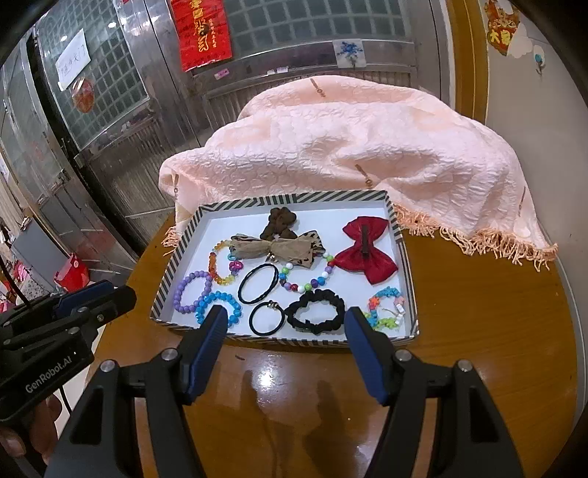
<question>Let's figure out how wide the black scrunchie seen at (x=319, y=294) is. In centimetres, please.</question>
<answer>About 6.8 centimetres</answer>
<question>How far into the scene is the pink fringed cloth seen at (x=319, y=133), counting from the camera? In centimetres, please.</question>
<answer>About 35.0 centimetres</answer>
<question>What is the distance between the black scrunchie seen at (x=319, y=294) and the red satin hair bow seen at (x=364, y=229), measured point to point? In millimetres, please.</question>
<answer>About 112 millimetres</answer>
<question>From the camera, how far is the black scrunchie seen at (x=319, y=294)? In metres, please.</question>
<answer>About 0.264 metres</answer>
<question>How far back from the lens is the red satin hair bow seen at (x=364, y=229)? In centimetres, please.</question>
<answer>About 29.8 centimetres</answer>
